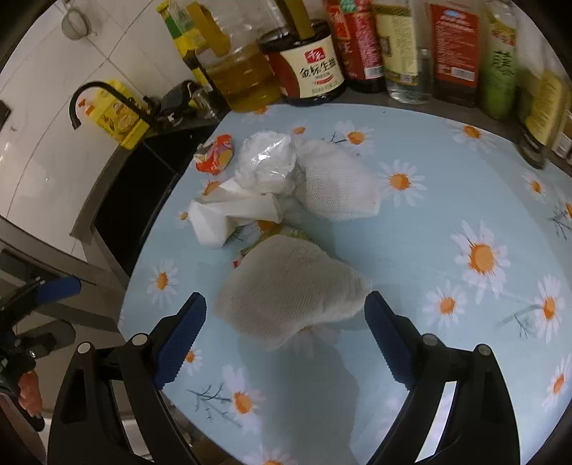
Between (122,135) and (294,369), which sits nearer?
(294,369)

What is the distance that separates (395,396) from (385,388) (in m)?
0.011

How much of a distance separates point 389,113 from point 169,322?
29.0cm

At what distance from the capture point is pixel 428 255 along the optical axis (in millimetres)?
146

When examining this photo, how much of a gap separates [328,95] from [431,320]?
0.936 ft

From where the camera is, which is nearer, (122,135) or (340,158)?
(340,158)

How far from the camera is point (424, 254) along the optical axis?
0.147 meters

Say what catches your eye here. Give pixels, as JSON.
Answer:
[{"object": "knitted off-white mesh wad", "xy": [286, 290]}]

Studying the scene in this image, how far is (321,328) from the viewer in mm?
158

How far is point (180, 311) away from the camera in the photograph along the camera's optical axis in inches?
3.50

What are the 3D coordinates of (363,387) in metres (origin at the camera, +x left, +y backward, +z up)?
(-0.059, -0.126, -0.111)

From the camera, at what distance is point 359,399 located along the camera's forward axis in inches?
4.87

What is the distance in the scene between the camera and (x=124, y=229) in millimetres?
569

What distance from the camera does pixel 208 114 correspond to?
0.366m

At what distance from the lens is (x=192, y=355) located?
0.619ft

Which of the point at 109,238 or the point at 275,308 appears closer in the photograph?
the point at 275,308

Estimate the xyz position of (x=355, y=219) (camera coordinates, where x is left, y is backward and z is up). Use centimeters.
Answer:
(-6.2, -18.2, 1.6)

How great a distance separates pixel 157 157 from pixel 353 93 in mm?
615
